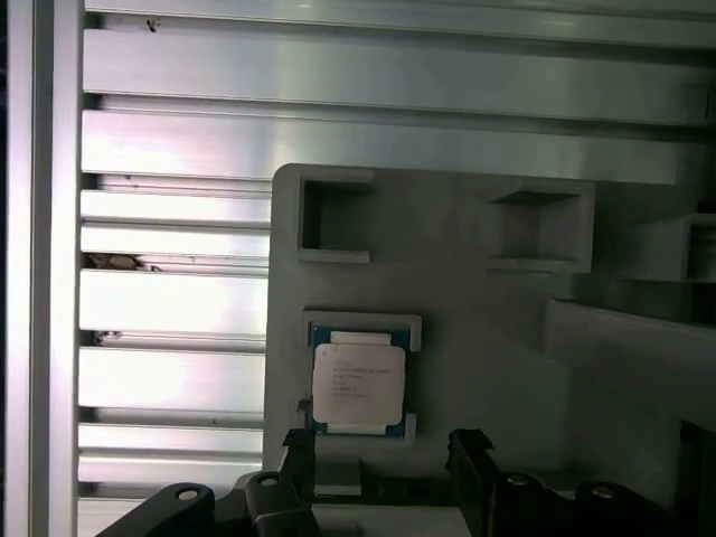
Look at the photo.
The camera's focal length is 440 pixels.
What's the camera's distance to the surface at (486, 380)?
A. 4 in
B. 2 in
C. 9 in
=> C.
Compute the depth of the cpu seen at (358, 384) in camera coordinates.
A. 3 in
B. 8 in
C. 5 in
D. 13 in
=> B.
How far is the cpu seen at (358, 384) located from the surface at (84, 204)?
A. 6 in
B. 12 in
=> A.
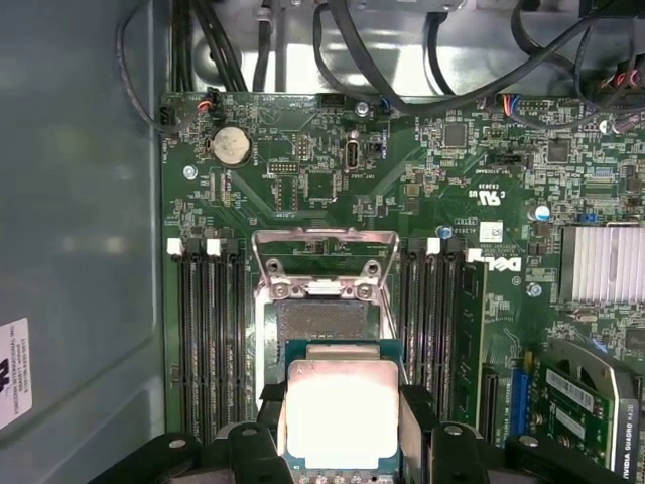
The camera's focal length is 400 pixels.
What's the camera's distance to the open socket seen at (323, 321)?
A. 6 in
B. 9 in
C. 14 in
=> B.
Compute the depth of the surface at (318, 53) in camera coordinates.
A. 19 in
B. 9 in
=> B.
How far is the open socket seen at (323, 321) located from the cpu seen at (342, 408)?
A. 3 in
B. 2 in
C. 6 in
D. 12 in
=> A.
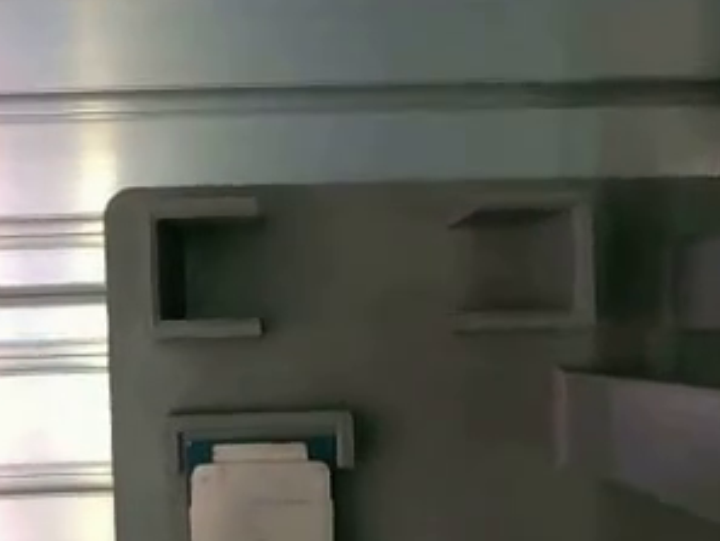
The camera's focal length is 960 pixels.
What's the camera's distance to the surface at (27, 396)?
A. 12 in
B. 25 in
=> A.
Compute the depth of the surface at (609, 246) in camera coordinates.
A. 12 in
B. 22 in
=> A.
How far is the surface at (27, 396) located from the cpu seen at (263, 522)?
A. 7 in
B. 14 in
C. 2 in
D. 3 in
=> D.
